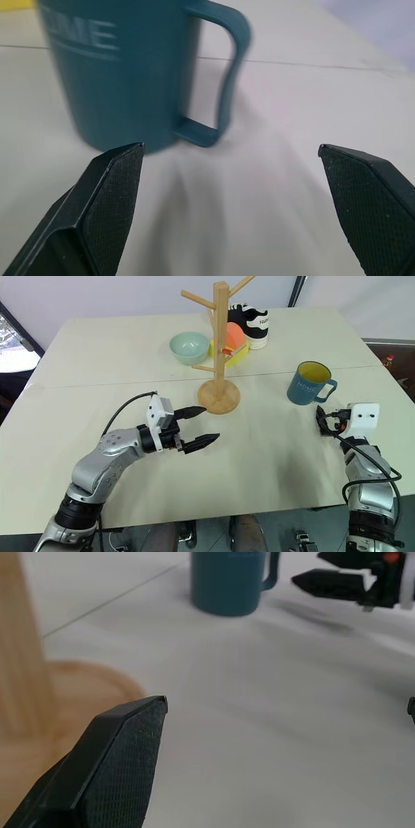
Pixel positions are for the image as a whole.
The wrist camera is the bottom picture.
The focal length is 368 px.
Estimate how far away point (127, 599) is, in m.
0.383
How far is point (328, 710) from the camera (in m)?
0.273
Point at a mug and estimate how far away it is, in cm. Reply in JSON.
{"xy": [231, 558], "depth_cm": 34.2}
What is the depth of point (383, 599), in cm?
35.8
